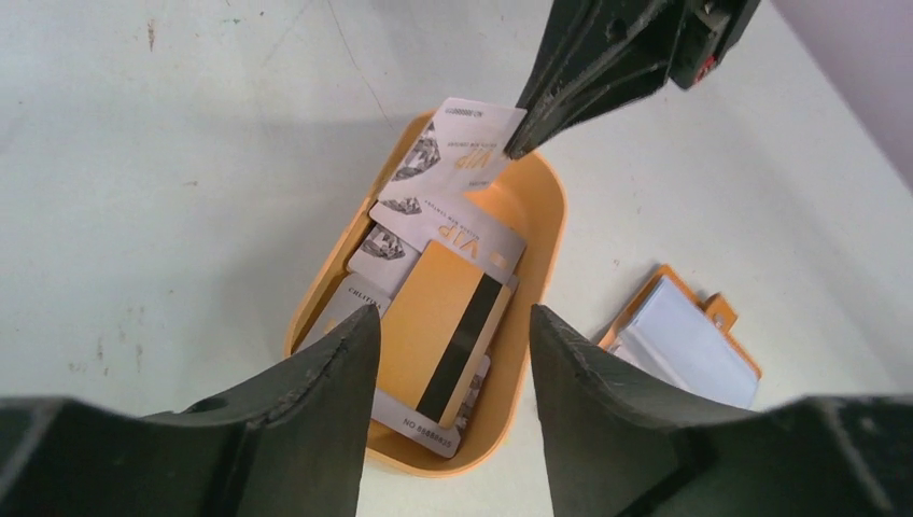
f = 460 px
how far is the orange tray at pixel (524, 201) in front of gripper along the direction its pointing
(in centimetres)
Measured along the approach axis, the fingertips are short of the orange tray at pixel (524, 201) by 13.3 centimetres.
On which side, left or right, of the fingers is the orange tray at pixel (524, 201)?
Measured against the claw, the orange tray at pixel (524, 201) lies right.
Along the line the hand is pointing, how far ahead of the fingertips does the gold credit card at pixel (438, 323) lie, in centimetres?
In the pointing direction, the distance still to close between the jaws and the gold credit card at pixel (438, 323) is 4.4 centimetres.
